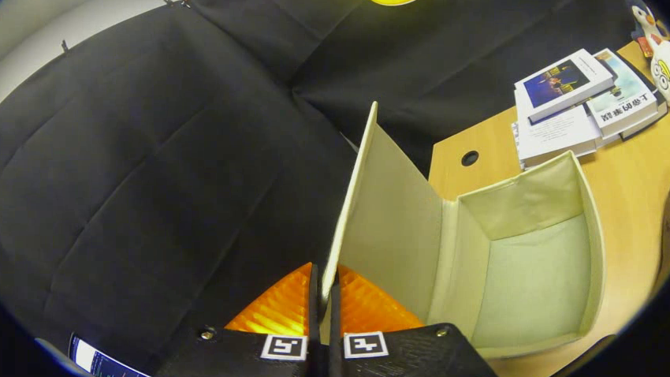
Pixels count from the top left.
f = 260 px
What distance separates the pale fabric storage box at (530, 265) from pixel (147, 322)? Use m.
They're about 0.809 metres apart.
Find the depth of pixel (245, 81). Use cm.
77.3 centimetres from the camera.
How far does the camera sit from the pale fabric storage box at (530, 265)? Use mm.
322 millimetres.
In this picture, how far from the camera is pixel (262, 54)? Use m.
Approximately 0.824 metres.
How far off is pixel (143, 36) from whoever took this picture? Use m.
The camera is 0.550 metres from pixel (143, 36).
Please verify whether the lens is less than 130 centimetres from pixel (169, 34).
yes
